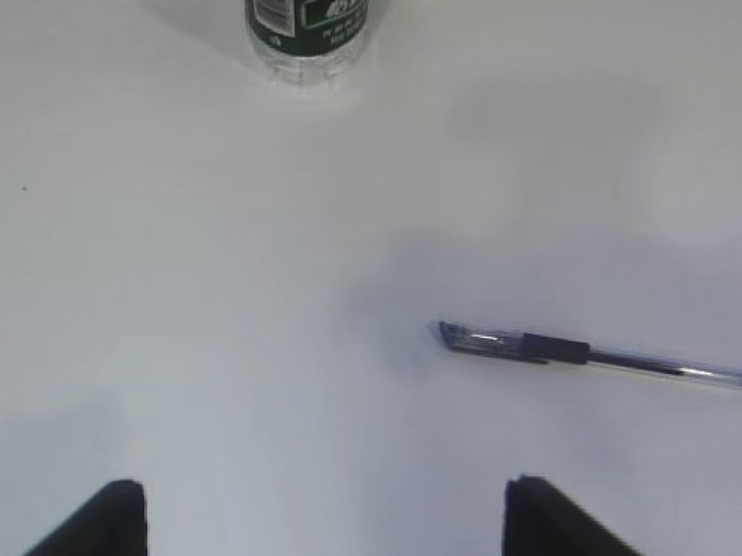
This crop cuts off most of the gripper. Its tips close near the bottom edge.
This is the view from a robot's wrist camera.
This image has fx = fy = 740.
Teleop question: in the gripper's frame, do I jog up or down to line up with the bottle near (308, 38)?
up
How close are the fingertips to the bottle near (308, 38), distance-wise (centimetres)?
27.7 cm
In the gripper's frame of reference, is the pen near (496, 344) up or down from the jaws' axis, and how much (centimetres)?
down 5.3 cm
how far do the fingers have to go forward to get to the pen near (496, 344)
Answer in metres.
0.215 m
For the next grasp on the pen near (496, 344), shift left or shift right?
right
